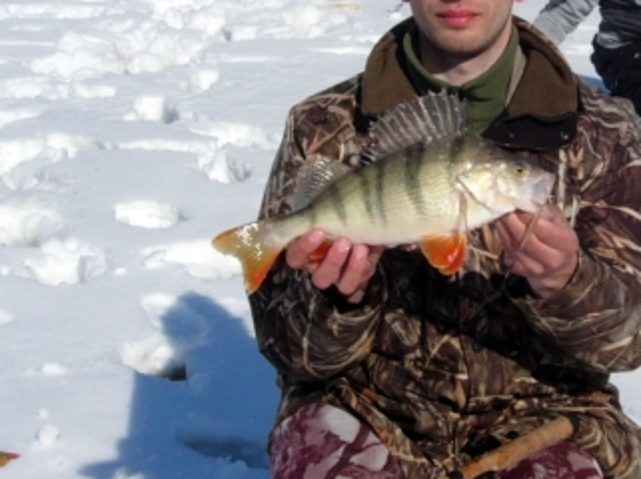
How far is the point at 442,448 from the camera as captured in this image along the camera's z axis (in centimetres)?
226

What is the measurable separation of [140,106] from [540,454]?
13.9ft

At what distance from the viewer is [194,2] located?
8.62 meters

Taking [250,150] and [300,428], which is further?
[250,150]

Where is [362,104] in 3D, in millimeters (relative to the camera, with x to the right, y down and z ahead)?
(82, -259, 2345)

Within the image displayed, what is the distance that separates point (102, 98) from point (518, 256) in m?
4.60

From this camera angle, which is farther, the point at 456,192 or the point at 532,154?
the point at 532,154

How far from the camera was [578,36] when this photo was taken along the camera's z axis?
24.1 ft

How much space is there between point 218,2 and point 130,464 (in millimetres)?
5894

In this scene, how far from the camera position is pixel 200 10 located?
27.1ft

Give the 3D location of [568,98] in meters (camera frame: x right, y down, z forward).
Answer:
(0.47, -0.27, 2.29)

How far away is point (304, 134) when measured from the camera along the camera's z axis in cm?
239

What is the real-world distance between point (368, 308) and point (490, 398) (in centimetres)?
32

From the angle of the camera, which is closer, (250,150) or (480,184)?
(480,184)

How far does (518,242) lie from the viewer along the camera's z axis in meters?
1.85

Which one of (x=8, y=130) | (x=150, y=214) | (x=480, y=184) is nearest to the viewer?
(x=480, y=184)

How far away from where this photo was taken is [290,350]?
2.21m

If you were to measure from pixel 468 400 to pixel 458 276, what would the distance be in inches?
9.2

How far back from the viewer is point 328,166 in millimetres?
2093

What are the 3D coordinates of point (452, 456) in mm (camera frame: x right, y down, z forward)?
(245, 403, 2249)

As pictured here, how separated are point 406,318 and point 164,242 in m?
2.19

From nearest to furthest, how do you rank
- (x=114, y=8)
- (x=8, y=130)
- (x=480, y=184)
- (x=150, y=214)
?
(x=480, y=184)
(x=150, y=214)
(x=8, y=130)
(x=114, y=8)

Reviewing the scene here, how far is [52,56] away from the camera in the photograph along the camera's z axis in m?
6.95
